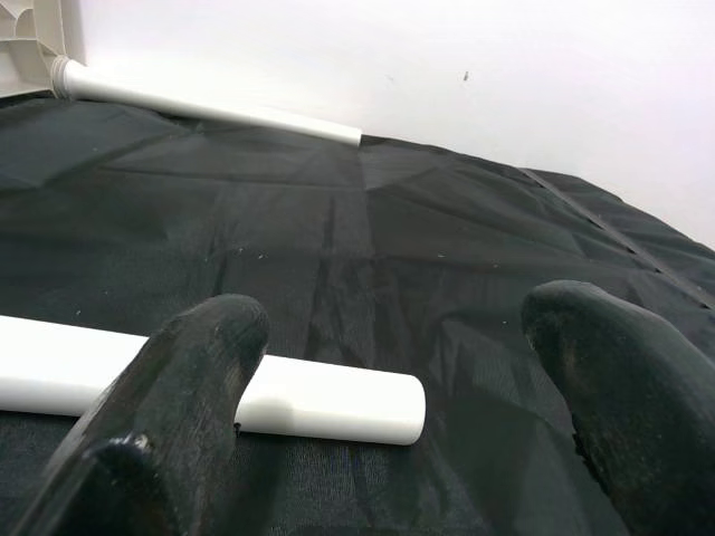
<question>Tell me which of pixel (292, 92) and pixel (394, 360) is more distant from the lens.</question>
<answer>pixel (292, 92)</answer>
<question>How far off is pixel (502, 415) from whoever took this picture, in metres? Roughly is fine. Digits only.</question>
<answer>0.23</answer>
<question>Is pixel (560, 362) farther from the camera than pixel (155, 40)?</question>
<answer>No.</answer>
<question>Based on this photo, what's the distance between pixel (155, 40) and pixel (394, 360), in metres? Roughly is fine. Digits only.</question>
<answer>0.55</answer>
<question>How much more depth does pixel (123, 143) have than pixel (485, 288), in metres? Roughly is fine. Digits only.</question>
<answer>0.13</answer>
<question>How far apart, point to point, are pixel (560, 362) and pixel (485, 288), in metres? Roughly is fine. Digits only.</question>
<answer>0.26</answer>
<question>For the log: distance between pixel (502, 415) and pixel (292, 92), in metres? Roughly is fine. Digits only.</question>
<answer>0.52</answer>
